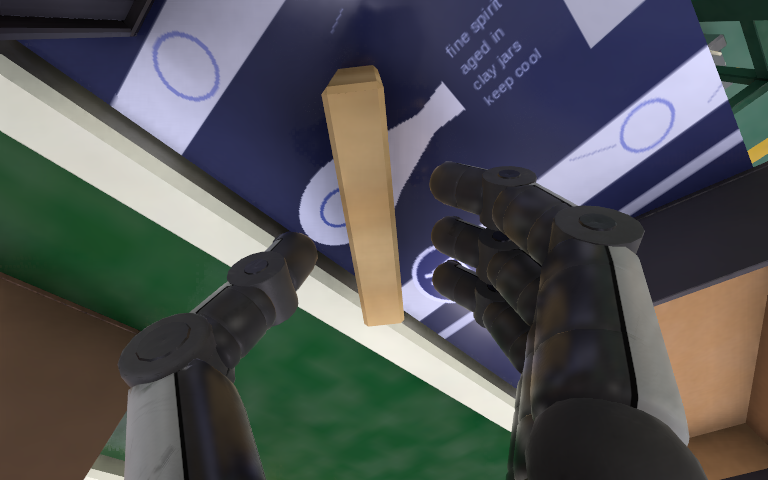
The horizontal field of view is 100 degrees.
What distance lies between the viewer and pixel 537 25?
146 mm

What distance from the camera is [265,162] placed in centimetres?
17.4

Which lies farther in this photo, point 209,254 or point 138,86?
point 209,254

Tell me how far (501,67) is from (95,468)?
1.596 feet

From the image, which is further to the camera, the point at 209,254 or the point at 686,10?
the point at 209,254

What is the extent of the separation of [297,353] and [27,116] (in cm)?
20.4

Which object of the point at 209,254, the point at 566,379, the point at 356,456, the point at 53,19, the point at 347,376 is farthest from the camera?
the point at 356,456

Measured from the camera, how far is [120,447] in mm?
320

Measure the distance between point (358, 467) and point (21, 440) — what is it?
30.1cm

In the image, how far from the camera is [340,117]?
0.106m

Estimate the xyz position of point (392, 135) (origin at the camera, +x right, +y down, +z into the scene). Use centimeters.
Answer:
(0.4, -5.4, 16.9)

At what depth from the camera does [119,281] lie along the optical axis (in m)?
0.211

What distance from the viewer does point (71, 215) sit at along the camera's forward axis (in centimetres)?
18.5

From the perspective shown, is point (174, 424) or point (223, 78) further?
point (223, 78)

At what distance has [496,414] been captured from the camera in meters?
0.293

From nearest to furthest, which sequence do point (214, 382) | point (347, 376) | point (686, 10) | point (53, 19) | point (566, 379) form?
point (566, 379) → point (214, 382) → point (53, 19) → point (686, 10) → point (347, 376)

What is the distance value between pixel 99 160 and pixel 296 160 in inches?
3.53

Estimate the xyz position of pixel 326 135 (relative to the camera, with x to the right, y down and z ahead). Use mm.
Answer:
(-30, -54, 168)

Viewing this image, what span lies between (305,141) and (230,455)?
14.1cm

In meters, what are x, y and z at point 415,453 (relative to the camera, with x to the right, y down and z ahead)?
(0.035, 0.235, 0.358)

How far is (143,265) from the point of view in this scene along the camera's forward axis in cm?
20.6

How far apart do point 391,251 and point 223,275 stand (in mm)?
134

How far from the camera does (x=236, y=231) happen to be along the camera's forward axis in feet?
0.583
